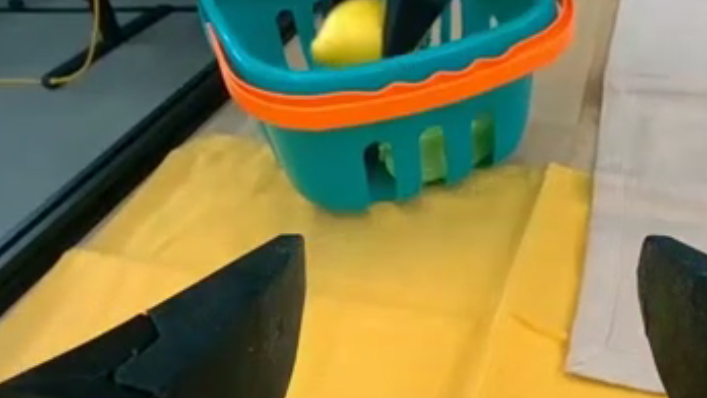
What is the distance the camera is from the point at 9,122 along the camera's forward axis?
2.471 m

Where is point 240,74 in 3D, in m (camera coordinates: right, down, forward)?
(-0.046, -0.052, 0.277)

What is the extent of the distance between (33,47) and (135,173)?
3031 mm

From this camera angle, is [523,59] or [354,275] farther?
[354,275]

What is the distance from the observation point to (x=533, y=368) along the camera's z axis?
242mm

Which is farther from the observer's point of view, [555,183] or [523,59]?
[555,183]

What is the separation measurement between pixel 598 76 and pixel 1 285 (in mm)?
355

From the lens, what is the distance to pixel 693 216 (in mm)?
289

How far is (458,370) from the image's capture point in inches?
9.77

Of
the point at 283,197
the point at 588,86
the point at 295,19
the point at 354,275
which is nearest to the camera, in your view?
the point at 354,275

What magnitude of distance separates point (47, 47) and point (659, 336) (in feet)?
10.889

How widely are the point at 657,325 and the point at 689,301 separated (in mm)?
11

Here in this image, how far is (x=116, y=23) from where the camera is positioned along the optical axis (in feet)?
9.776

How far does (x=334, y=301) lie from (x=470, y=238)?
0.069 metres

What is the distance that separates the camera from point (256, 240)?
1.100 ft

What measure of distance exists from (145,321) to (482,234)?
9.61 inches

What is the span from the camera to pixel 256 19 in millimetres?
444

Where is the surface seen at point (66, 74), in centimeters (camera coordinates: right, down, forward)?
(-113.4, -50.1, 269.3)

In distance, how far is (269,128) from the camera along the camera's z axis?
0.304m

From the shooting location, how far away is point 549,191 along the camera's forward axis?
1.049ft

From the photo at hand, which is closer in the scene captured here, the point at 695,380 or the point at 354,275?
the point at 695,380

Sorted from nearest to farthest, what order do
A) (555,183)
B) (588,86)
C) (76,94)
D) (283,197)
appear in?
1. (555,183)
2. (283,197)
3. (588,86)
4. (76,94)

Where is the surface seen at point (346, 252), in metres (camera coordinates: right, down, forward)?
(-0.002, 0.025, 0.314)
